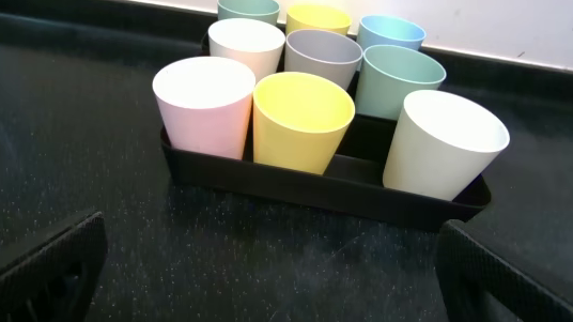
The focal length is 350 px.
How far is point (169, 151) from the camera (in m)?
0.265
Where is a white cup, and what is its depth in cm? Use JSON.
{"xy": [444, 142], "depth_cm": 23.0}
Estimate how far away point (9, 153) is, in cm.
30.3
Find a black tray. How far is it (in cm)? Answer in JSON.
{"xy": [324, 185], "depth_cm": 26.3}
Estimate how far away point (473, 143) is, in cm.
26.4
